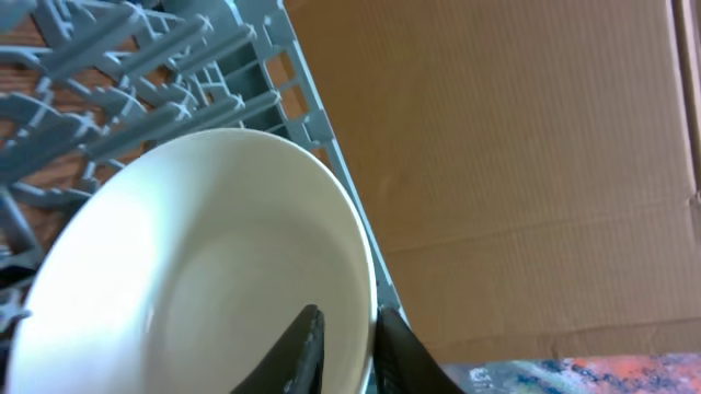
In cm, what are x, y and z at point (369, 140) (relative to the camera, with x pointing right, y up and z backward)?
(3.1, 7.7, -50.0)

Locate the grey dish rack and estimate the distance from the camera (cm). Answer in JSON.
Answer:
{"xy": [144, 76], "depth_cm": 25.4}

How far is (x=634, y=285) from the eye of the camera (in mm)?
451

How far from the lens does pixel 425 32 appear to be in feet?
1.44

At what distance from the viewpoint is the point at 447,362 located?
571 mm

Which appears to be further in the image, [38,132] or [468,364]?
[468,364]

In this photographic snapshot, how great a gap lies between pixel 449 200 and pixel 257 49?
312 mm

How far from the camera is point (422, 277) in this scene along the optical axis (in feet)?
1.77

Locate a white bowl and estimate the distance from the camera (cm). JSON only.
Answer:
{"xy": [197, 273], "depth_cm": 14.7}

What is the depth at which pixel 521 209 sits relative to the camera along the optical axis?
46.5 cm

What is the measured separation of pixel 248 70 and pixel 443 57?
0.801 ft

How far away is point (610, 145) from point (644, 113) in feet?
0.15

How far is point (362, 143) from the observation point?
0.51 m

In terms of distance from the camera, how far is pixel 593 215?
44.1cm

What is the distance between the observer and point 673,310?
0.45 meters

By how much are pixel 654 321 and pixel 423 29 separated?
1.570 ft

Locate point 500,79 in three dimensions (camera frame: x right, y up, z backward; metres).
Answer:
(0.184, 0.141, -0.427)

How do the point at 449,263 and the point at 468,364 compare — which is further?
the point at 468,364

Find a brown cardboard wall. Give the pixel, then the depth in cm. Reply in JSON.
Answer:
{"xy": [526, 164], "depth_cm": 44.7}
